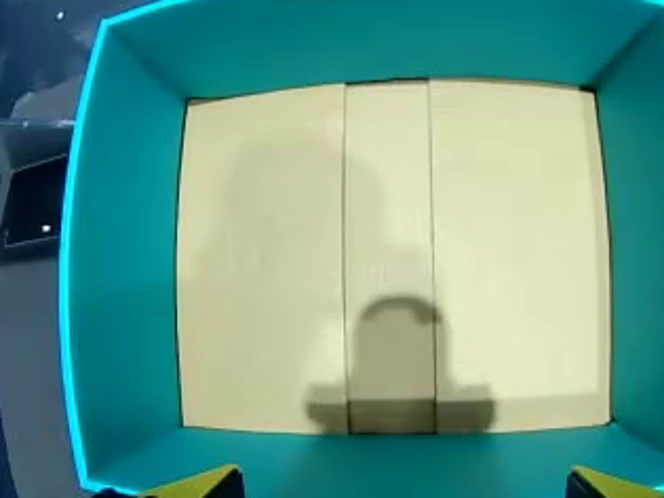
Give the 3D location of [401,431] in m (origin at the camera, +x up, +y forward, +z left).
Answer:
(-0.137, 0.313, -0.050)

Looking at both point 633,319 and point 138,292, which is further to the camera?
point 138,292

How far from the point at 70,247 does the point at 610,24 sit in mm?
364

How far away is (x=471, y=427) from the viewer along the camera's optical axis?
0.304 meters

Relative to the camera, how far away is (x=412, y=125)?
34.2cm

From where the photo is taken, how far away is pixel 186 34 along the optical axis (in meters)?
0.277

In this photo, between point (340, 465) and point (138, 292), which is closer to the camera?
point (340, 465)

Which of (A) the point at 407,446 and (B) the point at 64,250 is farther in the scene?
(A) the point at 407,446

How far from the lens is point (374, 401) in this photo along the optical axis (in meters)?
0.320

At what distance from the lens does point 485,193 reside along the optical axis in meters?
0.326

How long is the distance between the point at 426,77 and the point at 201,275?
0.241 meters

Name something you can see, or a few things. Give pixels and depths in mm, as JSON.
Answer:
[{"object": "cardboard floor", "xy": [254, 231], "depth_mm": 353}]

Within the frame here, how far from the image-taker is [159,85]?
12.95 inches

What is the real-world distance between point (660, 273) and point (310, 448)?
265mm

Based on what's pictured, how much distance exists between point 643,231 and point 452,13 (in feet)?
0.639

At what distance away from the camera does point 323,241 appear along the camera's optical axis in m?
0.342

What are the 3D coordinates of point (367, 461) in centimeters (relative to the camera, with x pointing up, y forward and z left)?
(-13.3, 25.9, -1.9)

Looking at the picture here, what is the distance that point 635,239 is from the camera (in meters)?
0.263
